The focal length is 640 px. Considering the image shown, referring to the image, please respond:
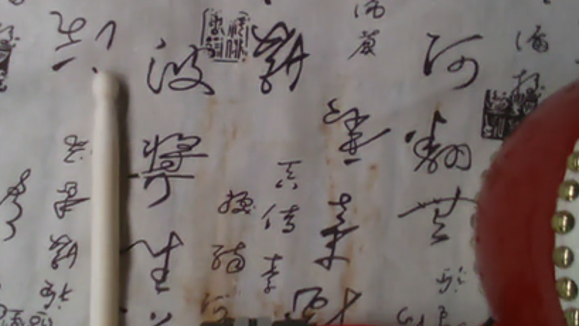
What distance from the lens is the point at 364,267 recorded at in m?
0.358

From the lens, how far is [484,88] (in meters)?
0.367

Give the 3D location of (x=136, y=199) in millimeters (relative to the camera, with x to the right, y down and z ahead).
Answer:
(-85, 20, 352)

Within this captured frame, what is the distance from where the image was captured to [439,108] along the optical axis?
1.203ft

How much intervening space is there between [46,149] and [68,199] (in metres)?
0.030

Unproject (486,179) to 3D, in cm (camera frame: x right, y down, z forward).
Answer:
(10.0, 0.8, 33.1)

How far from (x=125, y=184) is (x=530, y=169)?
208mm

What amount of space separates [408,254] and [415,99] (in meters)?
0.087

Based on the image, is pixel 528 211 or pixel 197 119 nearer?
pixel 528 211

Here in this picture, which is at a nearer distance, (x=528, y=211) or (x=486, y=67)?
(x=528, y=211)

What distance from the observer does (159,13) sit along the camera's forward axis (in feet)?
1.176

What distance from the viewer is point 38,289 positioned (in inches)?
13.60

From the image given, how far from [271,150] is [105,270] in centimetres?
11.1

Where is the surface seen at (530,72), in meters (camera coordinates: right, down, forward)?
(0.136, -0.051, 0.369)

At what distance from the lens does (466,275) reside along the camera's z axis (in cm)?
36.2

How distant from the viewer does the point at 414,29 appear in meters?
0.367

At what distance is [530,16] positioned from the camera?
371mm

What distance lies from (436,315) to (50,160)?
0.230 metres

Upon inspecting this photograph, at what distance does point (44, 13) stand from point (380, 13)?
190 millimetres

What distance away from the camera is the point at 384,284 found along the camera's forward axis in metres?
0.358

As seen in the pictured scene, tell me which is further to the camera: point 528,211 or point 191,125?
point 191,125
